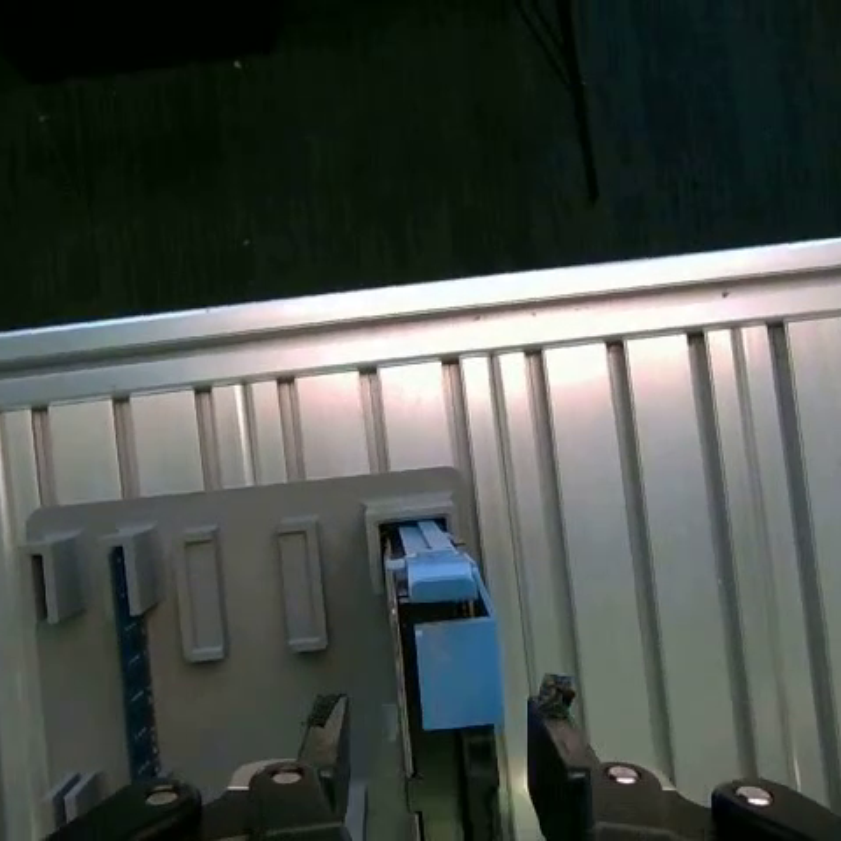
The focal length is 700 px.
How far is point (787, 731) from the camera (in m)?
0.328
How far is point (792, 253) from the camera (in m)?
0.331
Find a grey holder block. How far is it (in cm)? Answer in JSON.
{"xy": [300, 552], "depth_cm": 31.2}
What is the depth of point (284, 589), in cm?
31.3
